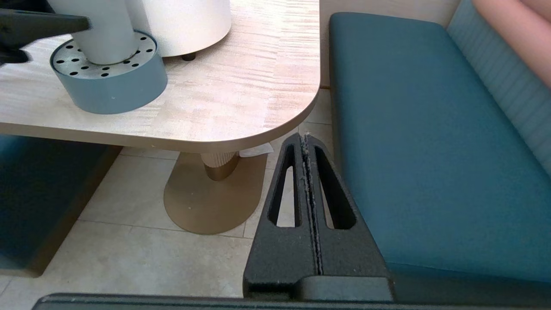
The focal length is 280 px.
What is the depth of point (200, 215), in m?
1.030
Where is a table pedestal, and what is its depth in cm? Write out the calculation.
Location: (211, 198)
Edges: (164, 189), (260, 195)
Span in the image = √((260 - 164)² + (195 - 189)²) = 96 px
Physical span ≈ 38.3 cm
Distance = focal length × physical span / span in the image = 280 × 38.3 / 96 = 111.7 cm
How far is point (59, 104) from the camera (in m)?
0.337
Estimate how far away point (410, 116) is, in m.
0.776
